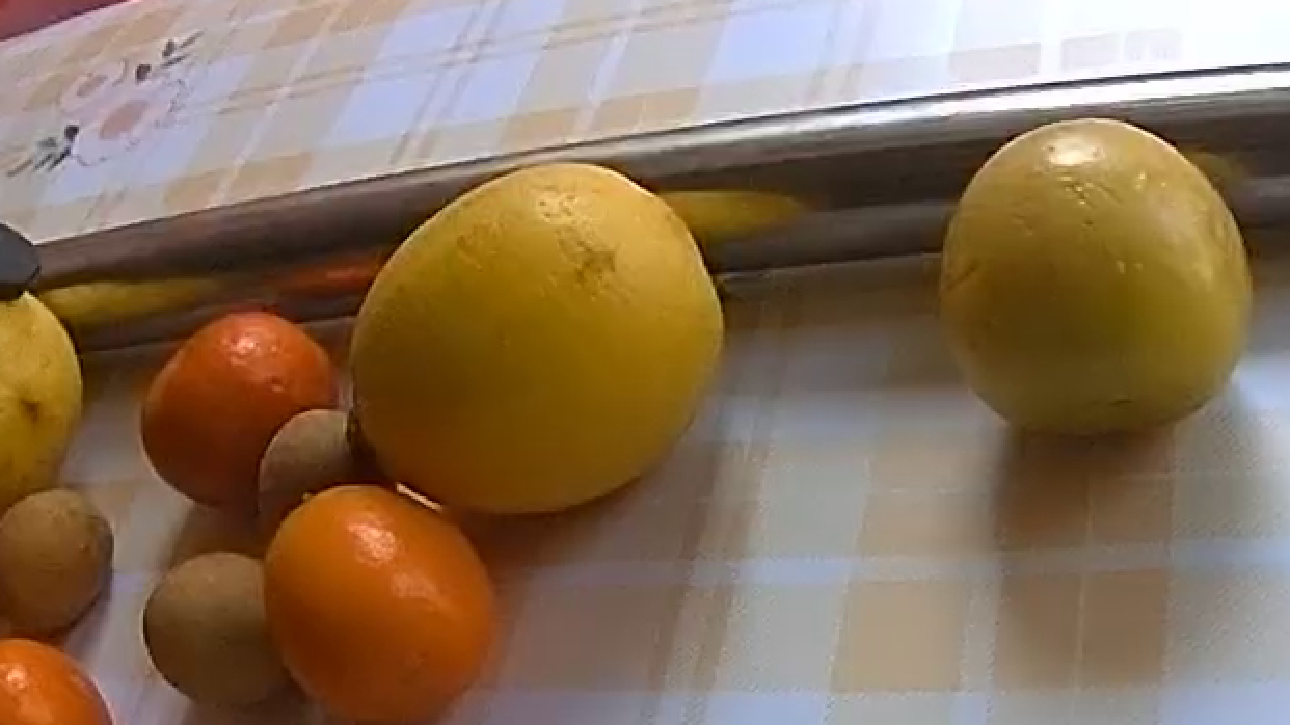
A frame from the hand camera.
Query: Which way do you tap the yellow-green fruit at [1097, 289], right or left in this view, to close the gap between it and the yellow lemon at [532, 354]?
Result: left
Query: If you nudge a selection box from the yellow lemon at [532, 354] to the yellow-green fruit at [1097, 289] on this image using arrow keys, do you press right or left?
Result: right
